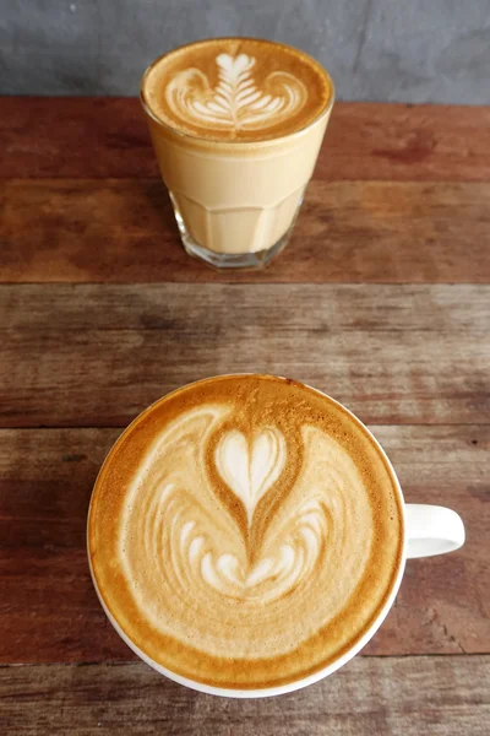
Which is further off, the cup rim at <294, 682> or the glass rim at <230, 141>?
glass rim

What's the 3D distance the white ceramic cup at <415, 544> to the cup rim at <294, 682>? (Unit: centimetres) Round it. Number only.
7

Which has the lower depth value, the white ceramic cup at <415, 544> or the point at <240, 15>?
white ceramic cup at <415, 544>

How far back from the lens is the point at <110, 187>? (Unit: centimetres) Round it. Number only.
47

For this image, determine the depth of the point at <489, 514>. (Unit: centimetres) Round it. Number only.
35

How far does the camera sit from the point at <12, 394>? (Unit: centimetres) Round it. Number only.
38

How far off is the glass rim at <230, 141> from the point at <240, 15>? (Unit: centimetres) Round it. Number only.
17

